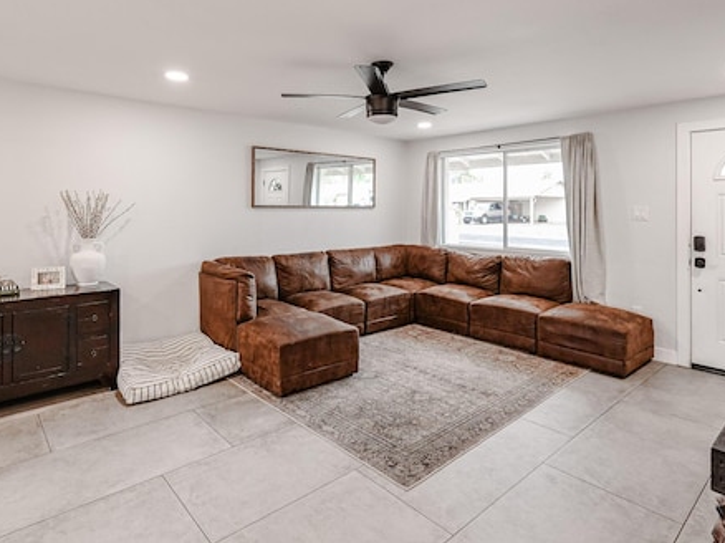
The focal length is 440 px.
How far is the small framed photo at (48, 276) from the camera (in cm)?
342.8
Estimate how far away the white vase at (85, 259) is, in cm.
356.2
